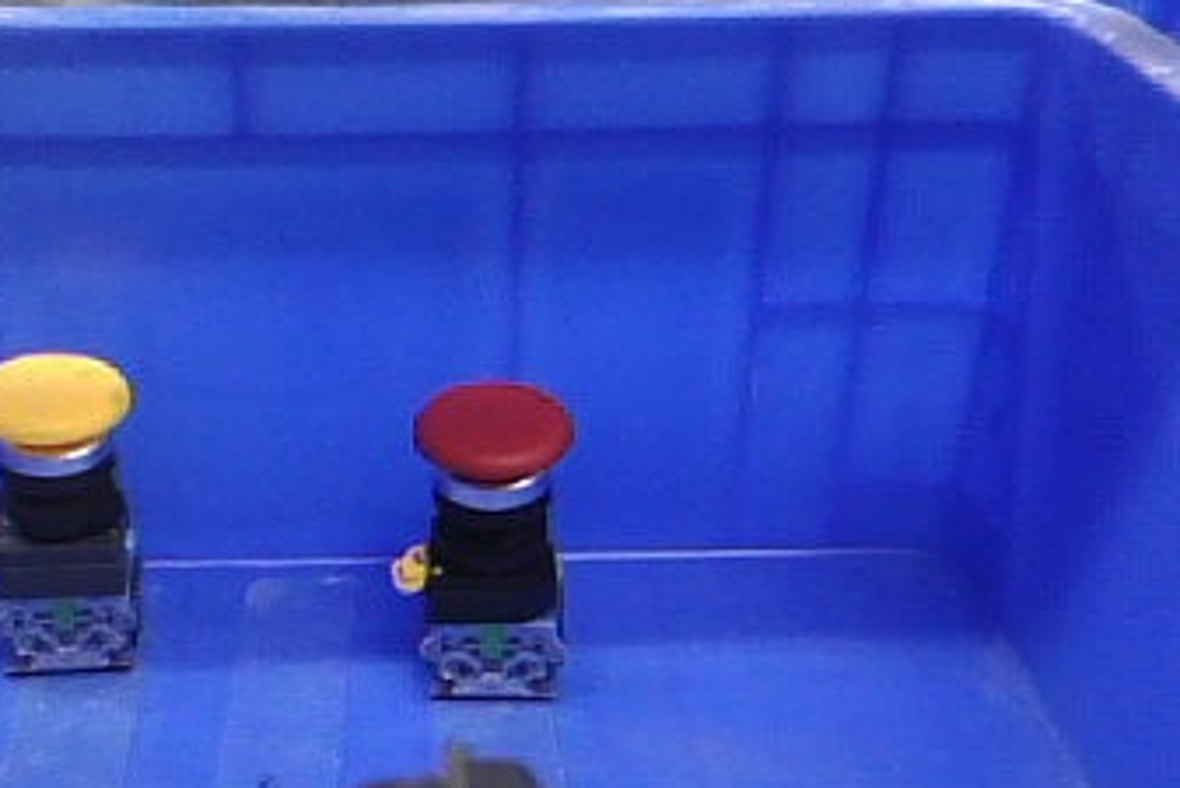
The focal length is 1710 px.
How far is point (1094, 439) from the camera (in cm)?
38.7
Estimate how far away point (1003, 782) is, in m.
0.390
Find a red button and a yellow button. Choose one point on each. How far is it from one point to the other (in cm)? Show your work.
Red button: pixel (488, 432), depth ≈ 39.0 cm
Yellow button: pixel (40, 401), depth ≈ 40.0 cm
Gap in the image plane ≈ 10.5 cm
Depth gap = 40.0 − 39.0 = 1.0 cm
Total distance = √(gap in the image plane² + depth gap²) = √(10.5² + 1.0²) = 10.5 cm
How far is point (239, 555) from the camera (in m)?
0.463
